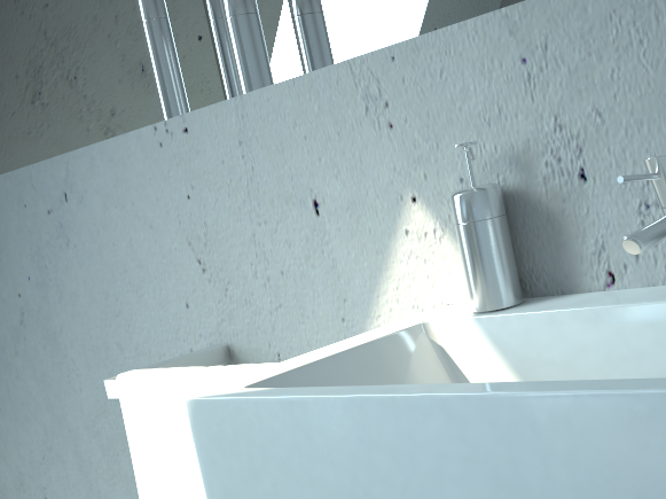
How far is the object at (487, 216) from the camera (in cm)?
117.7
